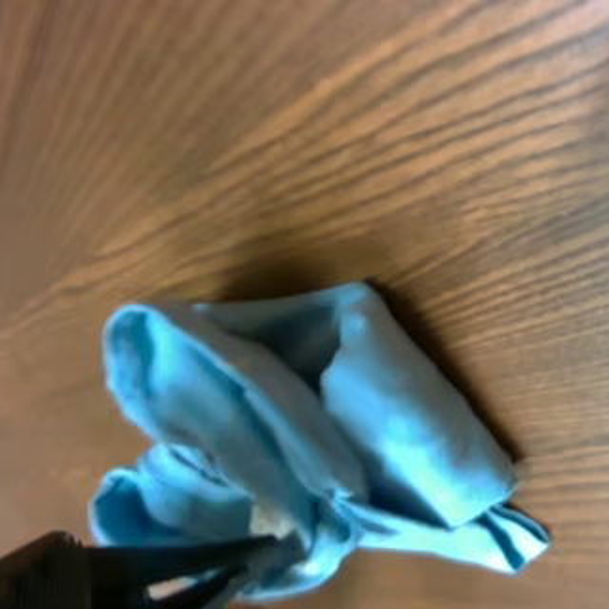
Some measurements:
The lateral shift required before the jaws line up with the blue cloth at (324, 446) is 0.020 m left.
The gripper's remaining advance to be level with the blue cloth at (324, 446) is 0.120 m.
